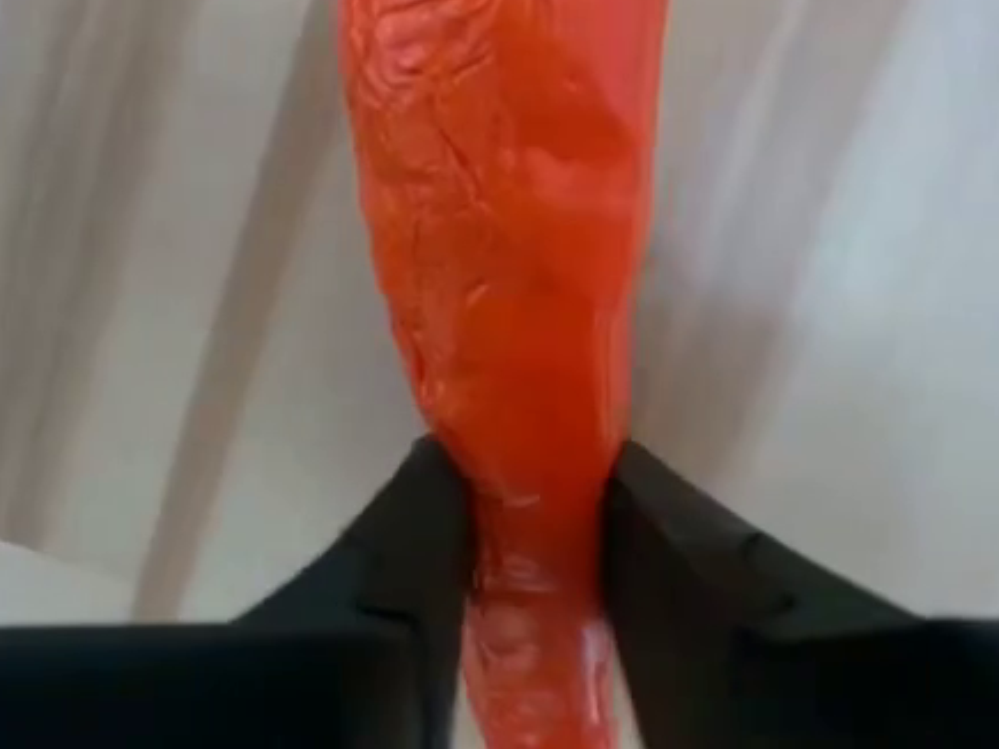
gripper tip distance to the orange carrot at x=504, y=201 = 4.4 cm
